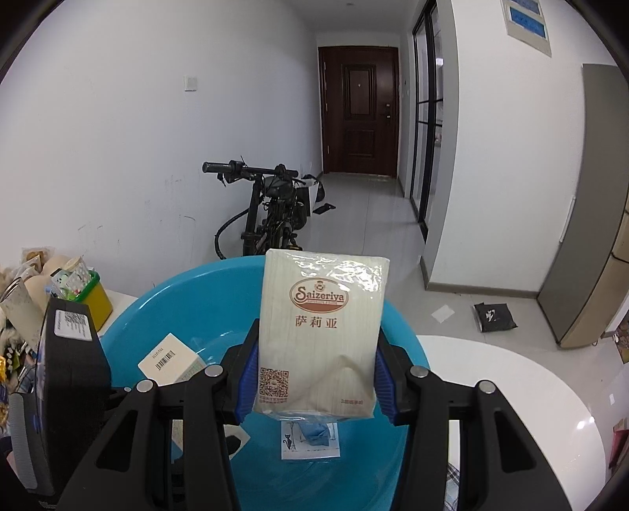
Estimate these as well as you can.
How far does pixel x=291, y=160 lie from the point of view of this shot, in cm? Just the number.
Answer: 234.1
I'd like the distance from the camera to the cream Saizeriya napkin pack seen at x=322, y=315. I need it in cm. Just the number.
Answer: 9.6
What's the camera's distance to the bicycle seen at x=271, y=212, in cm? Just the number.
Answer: 137.0
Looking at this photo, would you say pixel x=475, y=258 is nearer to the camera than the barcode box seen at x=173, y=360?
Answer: No.
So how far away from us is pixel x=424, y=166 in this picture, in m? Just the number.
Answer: 2.086
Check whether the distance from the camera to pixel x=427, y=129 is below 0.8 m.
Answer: No.
